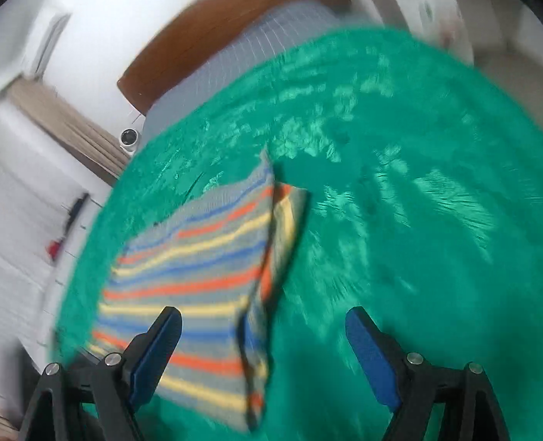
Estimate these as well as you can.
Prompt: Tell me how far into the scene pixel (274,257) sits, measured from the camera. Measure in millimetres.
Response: I'd estimate 196 mm.

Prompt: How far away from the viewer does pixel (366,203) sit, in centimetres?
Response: 18.2 cm, roughly.

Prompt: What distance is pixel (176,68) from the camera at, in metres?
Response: The camera is 1.410 m from pixel (176,68).

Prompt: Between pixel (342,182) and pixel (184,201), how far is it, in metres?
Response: approx 0.274 m

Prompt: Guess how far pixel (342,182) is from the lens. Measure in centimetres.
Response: The depth is 21.1 cm.

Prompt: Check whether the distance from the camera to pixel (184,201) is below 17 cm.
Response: no

